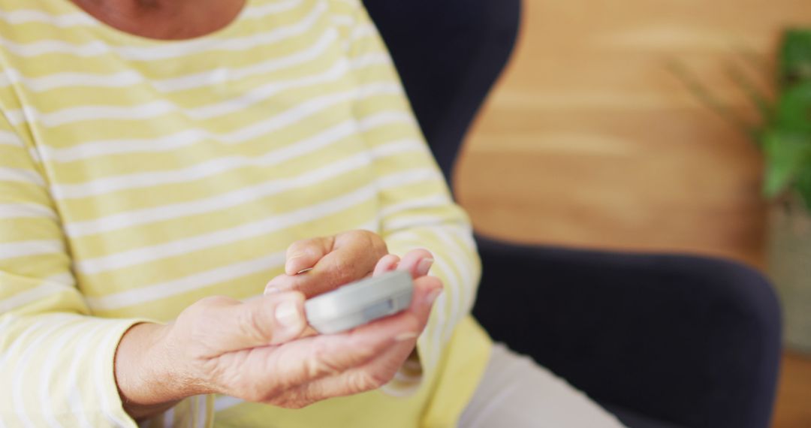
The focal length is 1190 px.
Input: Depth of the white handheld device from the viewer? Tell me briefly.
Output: 0.692 m or so.
